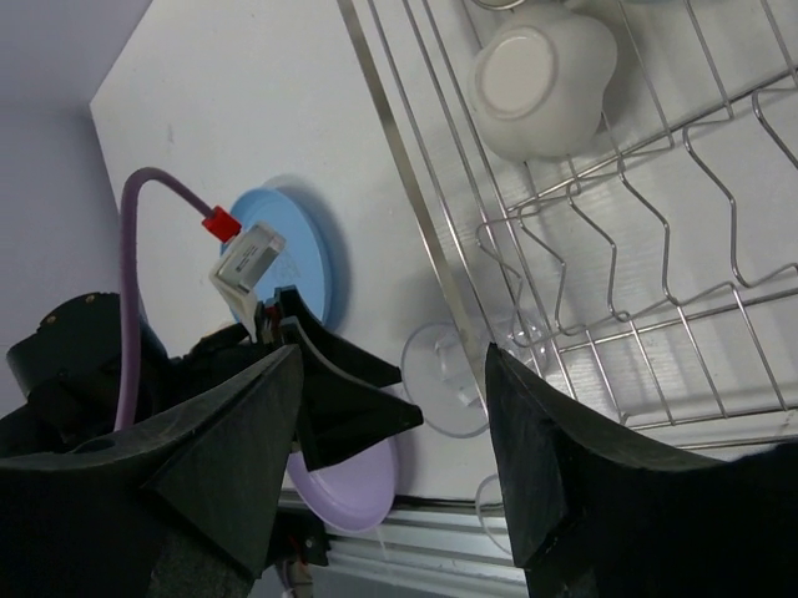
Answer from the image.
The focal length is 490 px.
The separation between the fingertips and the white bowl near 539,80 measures 21.6 centimeters.
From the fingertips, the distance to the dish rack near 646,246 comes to 24.6 centimeters.
